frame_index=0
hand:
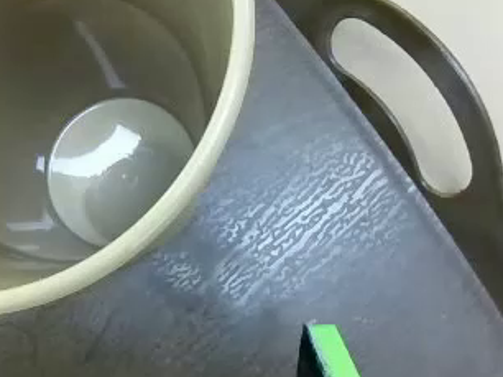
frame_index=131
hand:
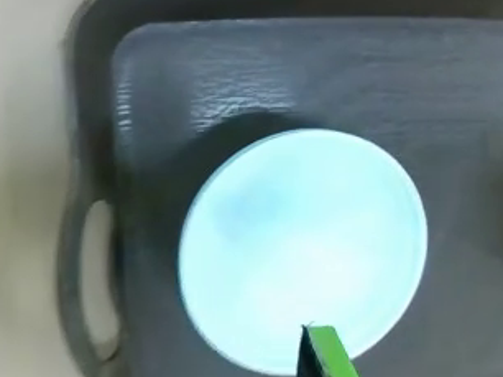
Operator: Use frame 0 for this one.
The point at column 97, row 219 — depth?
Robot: Maybe 23.0cm.
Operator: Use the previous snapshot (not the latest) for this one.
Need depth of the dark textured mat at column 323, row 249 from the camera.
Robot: I'd say 24.3cm.
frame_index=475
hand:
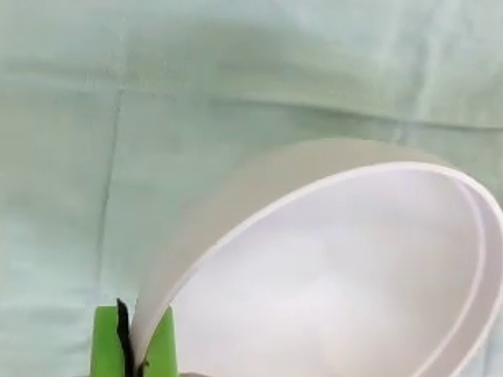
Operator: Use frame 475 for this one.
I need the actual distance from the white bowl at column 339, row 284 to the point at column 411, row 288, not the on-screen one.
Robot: Roughly 2.4cm in a straight line.
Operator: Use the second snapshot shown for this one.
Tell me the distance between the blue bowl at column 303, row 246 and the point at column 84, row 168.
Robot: The distance is about 10.5cm.
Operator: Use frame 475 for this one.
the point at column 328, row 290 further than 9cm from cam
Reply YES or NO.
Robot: YES
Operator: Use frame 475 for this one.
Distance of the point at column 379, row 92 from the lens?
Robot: 21.3cm or so.
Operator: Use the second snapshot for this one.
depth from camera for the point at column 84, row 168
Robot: 26.5cm or so.
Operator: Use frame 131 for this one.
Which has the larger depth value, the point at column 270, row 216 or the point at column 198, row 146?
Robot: The point at column 198, row 146 is further.
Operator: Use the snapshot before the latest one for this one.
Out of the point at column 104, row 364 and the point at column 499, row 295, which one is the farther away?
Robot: The point at column 499, row 295 is the farther one.
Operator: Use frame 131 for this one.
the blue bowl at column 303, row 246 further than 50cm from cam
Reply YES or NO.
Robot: NO
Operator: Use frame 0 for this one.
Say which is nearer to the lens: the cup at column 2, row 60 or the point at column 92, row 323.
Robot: the cup at column 2, row 60
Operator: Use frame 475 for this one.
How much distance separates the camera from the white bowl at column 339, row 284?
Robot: It's 19.0cm away.
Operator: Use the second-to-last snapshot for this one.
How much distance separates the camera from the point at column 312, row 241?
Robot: Its depth is about 26.2cm.
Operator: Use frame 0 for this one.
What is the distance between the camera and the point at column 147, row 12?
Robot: The point at column 147, row 12 sits about 15.7cm away.
